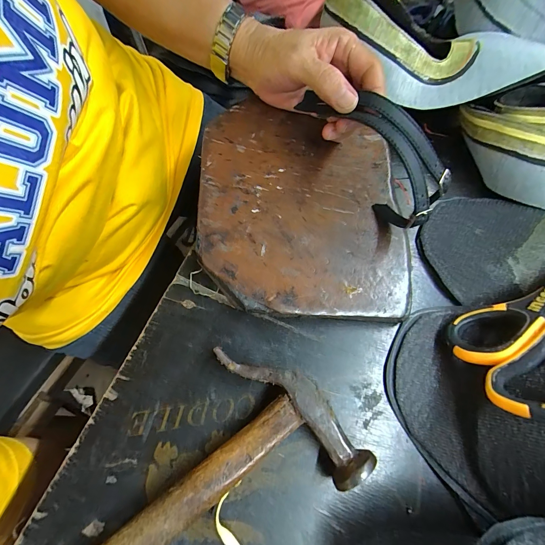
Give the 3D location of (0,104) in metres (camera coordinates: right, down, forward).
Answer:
(-0.138, -0.085, 0.145)

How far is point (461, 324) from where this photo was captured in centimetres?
21.3

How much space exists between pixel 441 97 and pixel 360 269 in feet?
0.666

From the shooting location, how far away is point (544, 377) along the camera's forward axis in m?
0.170

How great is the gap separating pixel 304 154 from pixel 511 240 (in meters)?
0.188

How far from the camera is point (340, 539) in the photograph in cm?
16.8

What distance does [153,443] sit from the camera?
18.0 cm

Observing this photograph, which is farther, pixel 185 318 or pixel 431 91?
pixel 431 91

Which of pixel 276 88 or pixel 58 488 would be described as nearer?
pixel 58 488

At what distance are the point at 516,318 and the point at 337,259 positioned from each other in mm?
127

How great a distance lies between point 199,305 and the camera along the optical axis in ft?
0.722

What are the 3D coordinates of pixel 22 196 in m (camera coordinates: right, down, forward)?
(-0.147, -0.044, 0.168)

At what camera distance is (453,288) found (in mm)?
235

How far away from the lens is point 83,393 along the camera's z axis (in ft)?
2.719

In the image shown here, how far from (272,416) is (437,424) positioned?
11.3cm

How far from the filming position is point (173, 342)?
20.6cm

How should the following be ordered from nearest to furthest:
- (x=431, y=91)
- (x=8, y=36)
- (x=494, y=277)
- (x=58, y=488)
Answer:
(x=8, y=36) → (x=58, y=488) → (x=494, y=277) → (x=431, y=91)

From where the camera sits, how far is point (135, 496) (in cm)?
16.8

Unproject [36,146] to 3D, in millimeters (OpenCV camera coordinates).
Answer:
(-137, -73, 165)

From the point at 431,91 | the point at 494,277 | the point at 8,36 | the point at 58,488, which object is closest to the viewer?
the point at 8,36

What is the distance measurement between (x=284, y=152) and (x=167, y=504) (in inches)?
10.52

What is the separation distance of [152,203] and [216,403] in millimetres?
235
